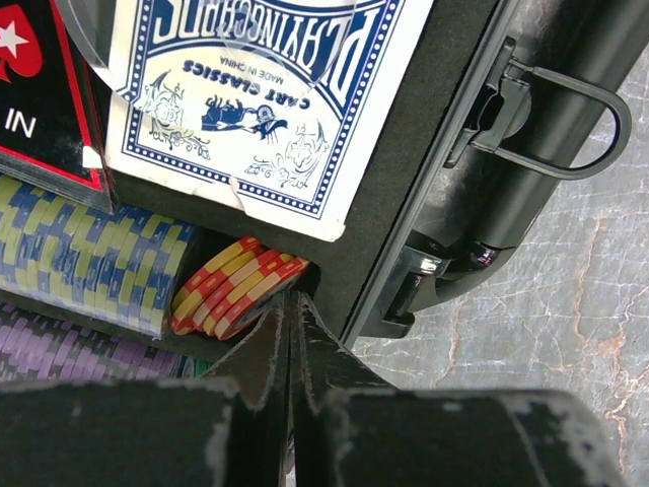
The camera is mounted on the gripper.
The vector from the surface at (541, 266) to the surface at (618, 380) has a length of 8 cm.
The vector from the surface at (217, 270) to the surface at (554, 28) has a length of 13 cm.
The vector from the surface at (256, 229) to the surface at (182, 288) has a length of 3 cm.
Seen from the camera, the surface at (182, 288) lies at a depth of 12 cm.
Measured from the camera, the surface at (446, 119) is 11 cm away.
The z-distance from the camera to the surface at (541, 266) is 19 cm.
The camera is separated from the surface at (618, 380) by 22 cm.
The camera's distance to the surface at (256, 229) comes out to 13 cm.
